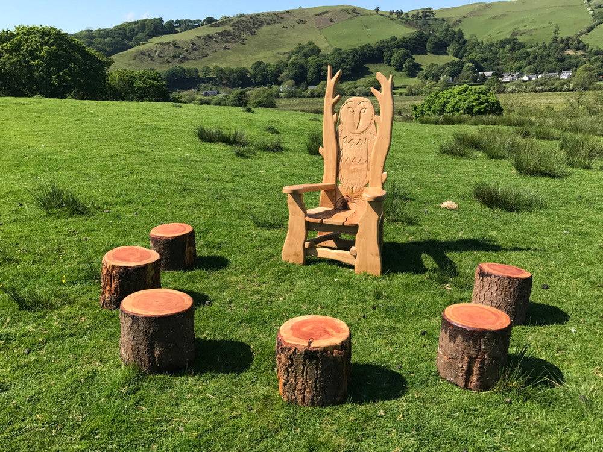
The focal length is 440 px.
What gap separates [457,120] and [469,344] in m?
18.8

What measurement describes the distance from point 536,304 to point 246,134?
10.8 meters

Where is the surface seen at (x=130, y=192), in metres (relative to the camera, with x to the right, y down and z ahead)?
(-3.22, -0.63, 8.19)

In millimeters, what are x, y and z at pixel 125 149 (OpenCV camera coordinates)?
(-4539, -1979, 11195)

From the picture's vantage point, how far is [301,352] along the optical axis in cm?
299

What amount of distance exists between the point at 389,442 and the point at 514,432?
0.84 metres

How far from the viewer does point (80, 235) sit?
6258mm

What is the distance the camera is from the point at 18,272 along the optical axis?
511 centimetres

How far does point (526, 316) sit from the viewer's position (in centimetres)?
452

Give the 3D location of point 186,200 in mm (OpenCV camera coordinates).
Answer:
(-2123, -471, 7996)

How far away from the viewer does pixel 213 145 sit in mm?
12383

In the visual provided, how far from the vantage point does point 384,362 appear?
3.68 meters

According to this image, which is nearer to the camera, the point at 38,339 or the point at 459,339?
the point at 459,339

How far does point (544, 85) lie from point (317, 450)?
195ft

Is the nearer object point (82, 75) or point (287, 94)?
point (82, 75)

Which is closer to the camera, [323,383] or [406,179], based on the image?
[323,383]

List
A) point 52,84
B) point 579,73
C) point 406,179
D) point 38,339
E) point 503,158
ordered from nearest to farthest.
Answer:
point 38,339, point 406,179, point 503,158, point 52,84, point 579,73

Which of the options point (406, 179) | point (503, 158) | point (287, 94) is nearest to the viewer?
point (406, 179)

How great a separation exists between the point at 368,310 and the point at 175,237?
2.44 meters

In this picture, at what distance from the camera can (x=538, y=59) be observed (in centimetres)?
7638

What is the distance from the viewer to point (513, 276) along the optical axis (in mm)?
4219

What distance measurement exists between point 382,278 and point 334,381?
241 cm

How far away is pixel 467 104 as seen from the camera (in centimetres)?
2900
